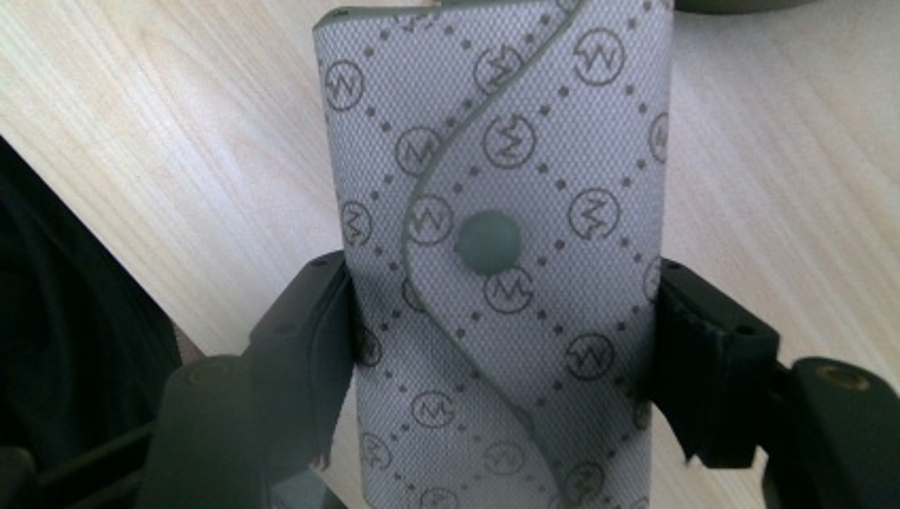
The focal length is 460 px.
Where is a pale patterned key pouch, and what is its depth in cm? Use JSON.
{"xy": [495, 100], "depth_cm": 6.7}
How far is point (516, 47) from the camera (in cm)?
6.6
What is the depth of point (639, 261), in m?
0.07
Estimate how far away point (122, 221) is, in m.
0.17
